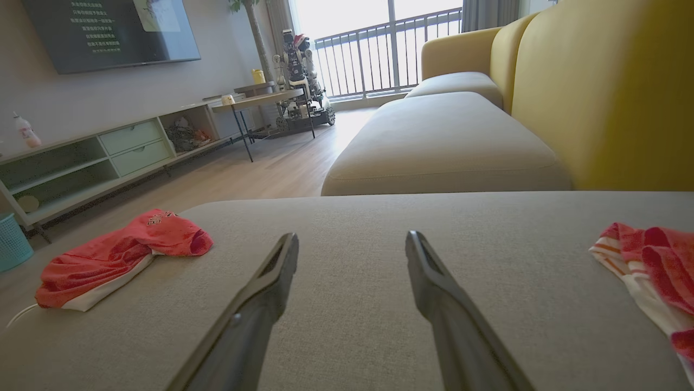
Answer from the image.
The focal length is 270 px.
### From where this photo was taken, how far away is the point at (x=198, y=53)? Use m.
2.413 meters

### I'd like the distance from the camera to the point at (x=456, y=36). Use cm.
227.0 centimeters

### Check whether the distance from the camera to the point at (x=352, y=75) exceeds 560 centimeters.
no

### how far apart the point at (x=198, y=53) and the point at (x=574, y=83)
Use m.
2.803 meters

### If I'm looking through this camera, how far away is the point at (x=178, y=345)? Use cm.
23.7 centimeters

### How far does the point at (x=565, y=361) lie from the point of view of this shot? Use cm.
16.8 centimeters

